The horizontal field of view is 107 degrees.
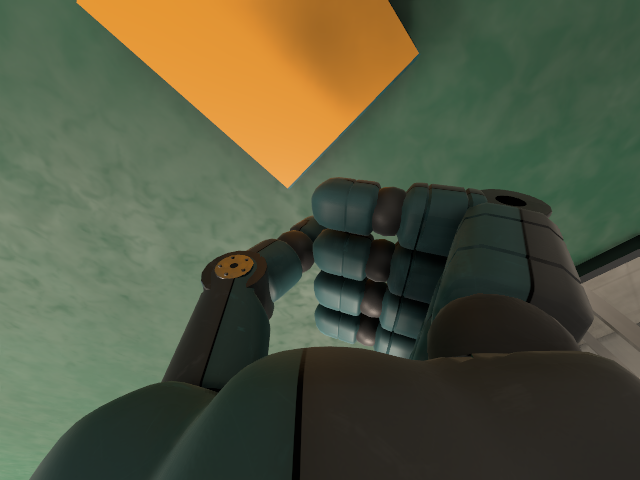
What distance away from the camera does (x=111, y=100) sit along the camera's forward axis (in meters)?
0.257

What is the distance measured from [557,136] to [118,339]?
81.3 centimetres

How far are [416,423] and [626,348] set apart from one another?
117.41 inches

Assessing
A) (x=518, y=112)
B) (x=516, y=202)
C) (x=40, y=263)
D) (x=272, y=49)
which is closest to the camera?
(x=516, y=202)

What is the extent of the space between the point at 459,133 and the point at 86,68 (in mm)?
412

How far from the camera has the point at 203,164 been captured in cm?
29.8

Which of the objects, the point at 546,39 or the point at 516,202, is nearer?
the point at 516,202

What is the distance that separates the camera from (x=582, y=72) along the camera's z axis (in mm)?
254

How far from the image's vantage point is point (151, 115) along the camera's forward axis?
0.873 ft

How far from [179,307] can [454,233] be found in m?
0.491

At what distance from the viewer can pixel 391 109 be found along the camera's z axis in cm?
26.9

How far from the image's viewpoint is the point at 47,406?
651 mm

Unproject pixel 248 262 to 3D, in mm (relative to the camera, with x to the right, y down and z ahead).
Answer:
(-36, 11, 118)

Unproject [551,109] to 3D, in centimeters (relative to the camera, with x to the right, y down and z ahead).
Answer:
(26.8, -15.1, 27.4)

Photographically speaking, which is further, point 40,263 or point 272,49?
point 40,263

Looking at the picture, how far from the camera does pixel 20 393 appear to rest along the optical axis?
1.991ft

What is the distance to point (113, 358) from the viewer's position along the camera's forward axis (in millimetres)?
531

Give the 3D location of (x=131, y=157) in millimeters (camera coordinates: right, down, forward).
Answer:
(-232, -102, 291)

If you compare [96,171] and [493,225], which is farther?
[96,171]

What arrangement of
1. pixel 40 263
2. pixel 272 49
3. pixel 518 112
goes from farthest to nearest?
pixel 40 263, pixel 518 112, pixel 272 49

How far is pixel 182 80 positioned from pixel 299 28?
0.110m

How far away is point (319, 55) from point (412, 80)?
0.377 ft

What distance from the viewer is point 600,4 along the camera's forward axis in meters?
0.225
